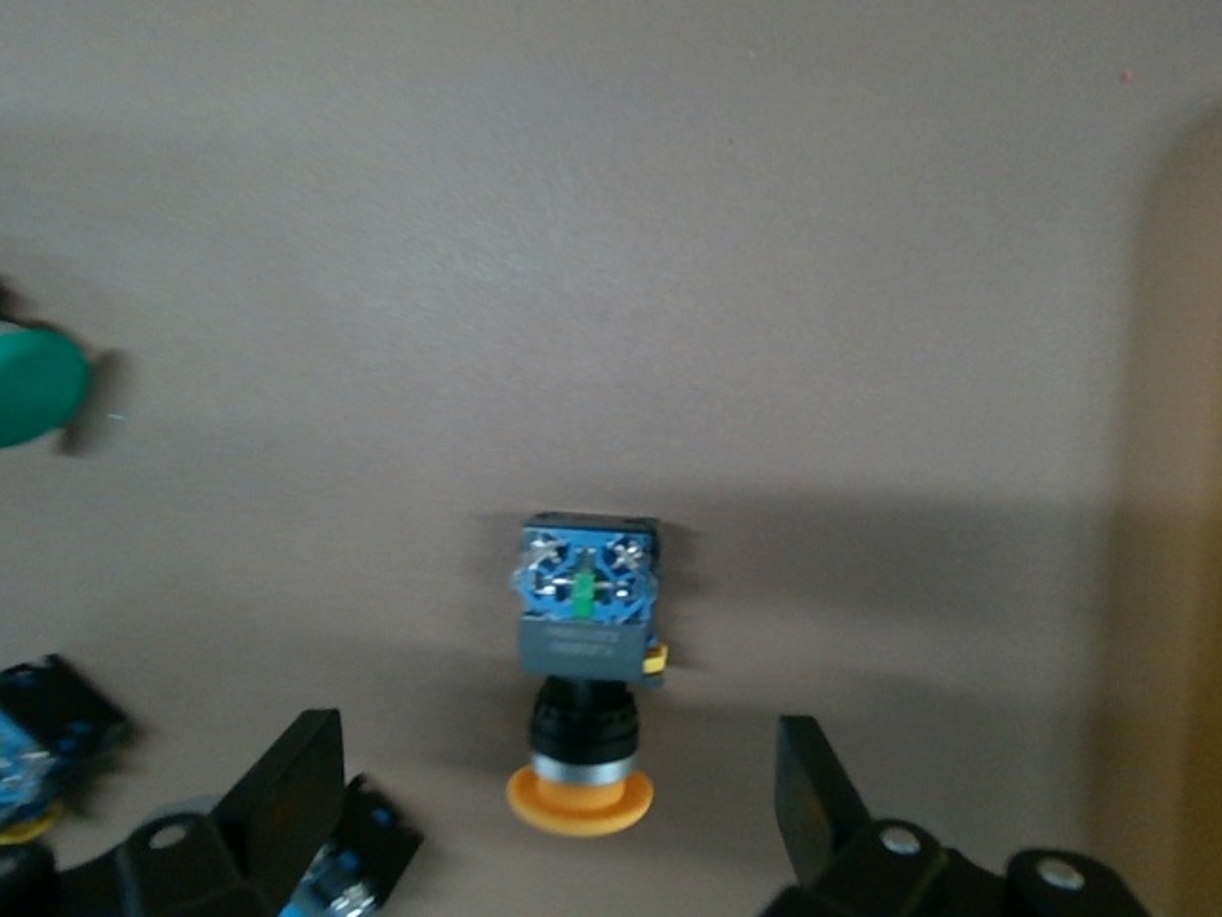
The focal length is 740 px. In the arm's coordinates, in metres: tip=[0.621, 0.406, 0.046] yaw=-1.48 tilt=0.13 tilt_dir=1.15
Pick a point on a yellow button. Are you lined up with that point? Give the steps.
Yellow button: at (581, 660)
Going straight down, the gripper lands at: (585, 688)
Gap right in the image ≈ 0.000 m
Gap up in the image ≈ 0.009 m
Image right, in the arm's axes = (cos(yaw), sin(yaw)) = (cos(-1.48), sin(-1.48)) = (0.091, -0.996)
Image up, in the arm's axes = (-sin(yaw), cos(yaw)) = (0.996, 0.091)
Move = gap right * image right + gap up * image up = 0.000 * (0.091, -0.996) + 0.009 * (0.996, 0.091) = (0.009, 0.001) m
Goal = tip + move = (0.621, 0.406) + (0.009, 0.001) = (0.630, 0.407) m
Distance to move = sqrt(0.009^2 + 0.001^2) = 0.009 m
Lined up (within 0.02 m)? 0.009 < 0.02, so yes
